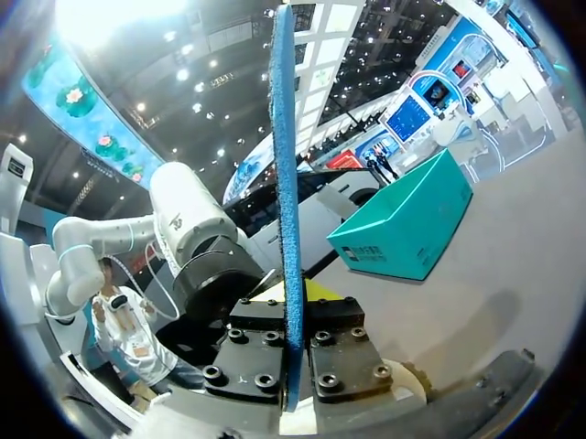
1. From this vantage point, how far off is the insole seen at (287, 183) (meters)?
0.07
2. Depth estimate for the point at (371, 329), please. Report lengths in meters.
0.27
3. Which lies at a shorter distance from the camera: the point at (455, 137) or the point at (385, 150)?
point at (455, 137)
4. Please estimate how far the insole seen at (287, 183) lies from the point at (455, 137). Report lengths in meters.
5.82
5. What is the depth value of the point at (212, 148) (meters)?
5.84
